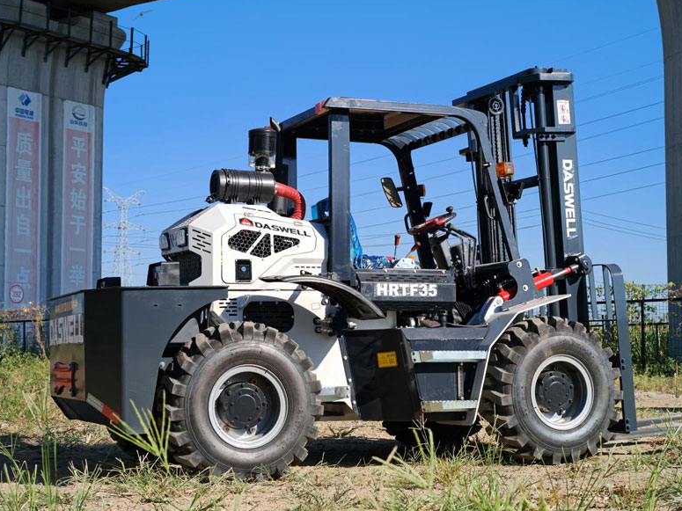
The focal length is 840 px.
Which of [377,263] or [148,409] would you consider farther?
[377,263]

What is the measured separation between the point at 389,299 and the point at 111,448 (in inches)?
143

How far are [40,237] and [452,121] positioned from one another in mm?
28162

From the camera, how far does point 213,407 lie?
20.2 feet

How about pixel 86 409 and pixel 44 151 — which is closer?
pixel 86 409

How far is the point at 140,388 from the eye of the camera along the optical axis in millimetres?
6039

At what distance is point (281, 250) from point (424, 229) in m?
1.45

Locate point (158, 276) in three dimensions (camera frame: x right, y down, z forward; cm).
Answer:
(-149, 17, 689)

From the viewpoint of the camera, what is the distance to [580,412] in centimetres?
713

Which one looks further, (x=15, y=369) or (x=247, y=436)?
(x=15, y=369)

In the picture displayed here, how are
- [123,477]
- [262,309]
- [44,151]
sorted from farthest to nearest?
1. [44,151]
2. [262,309]
3. [123,477]

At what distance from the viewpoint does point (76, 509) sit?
4.09 metres

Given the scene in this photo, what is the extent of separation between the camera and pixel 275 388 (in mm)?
6344

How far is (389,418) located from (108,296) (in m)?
2.40

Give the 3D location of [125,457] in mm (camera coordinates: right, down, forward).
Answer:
(-2071, 1944, 8070)

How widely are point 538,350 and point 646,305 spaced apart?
12.7m

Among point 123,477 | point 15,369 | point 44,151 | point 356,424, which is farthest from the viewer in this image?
point 44,151

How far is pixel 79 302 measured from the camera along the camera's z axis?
653 centimetres

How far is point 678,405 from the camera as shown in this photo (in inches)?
454

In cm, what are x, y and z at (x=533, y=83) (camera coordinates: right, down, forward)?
(187, -166, 814)

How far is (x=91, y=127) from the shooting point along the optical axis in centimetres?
3565

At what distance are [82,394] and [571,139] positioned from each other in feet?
16.7

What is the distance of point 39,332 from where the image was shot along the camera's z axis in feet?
61.8
